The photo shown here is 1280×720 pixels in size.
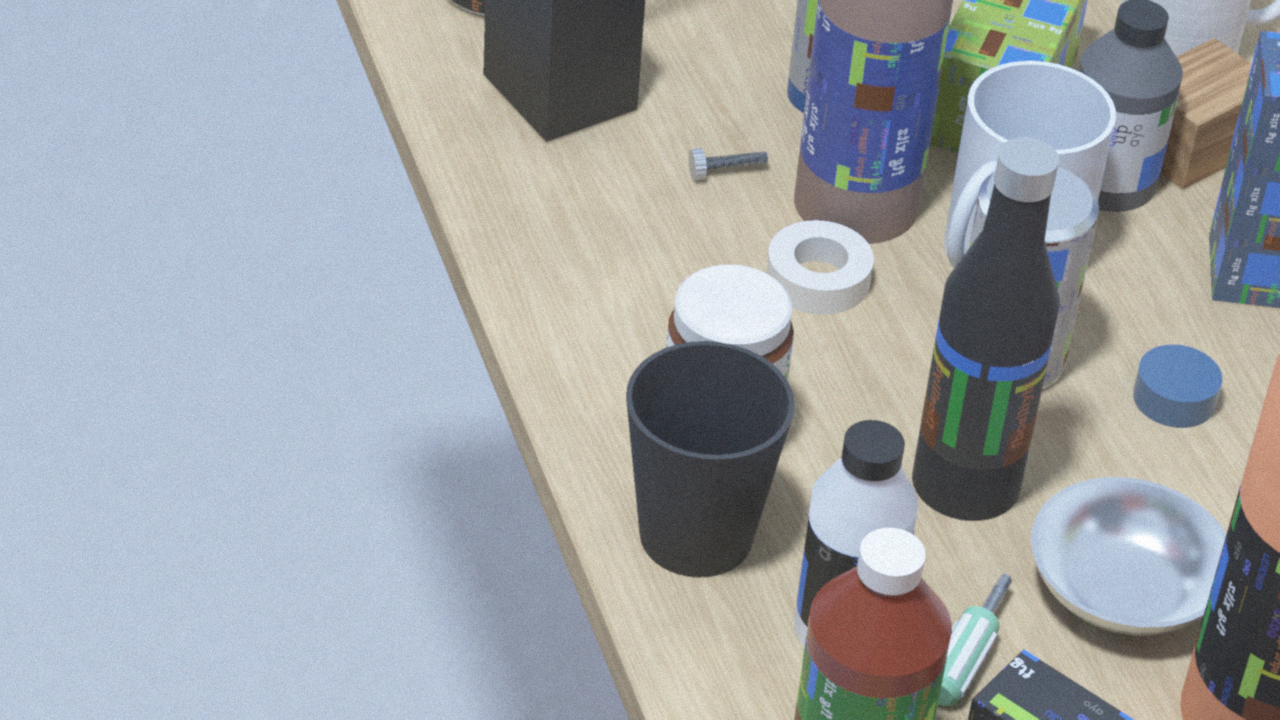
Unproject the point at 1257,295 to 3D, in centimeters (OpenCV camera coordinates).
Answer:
(36.2, -3.8, 174.2)

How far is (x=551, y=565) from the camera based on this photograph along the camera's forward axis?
2750mm

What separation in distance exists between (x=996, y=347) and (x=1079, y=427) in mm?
166

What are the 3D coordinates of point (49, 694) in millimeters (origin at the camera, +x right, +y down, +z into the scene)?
(-518, 293, 2604)

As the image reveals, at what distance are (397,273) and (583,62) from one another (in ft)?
4.14

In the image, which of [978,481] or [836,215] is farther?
[836,215]

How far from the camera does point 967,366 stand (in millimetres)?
1534

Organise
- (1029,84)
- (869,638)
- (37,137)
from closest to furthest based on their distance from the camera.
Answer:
(869,638)
(1029,84)
(37,137)

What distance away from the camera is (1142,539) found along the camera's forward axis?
159.5cm

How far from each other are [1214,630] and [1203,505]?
0.18 metres

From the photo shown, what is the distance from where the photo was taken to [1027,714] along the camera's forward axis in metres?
1.46

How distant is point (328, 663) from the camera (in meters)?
2.65

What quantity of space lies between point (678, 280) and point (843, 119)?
0.441ft

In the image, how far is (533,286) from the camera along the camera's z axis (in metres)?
1.72

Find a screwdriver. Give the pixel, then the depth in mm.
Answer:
(971, 643), 1514 mm

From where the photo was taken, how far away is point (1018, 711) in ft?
4.79

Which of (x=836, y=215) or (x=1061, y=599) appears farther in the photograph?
(x=836, y=215)

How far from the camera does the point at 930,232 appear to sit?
1779 millimetres
